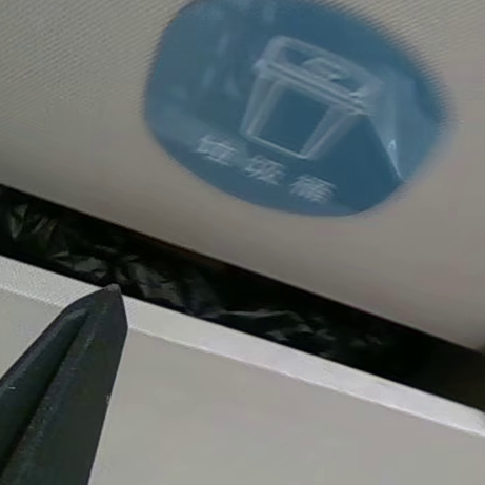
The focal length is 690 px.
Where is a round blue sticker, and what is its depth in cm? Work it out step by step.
Location: (292, 103)
Edge pixels: (154, 59), (430, 151)
Apparent span = √((430 − 154)² + (151 − 59)²) = 291 px
True span ≈ 9.0 cm
Depth = focal length × true span / apparent span = 690 × 9.0 / 291 = 21.3 cm
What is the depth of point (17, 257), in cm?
28.8
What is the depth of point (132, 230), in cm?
27.2
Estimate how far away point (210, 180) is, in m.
0.24
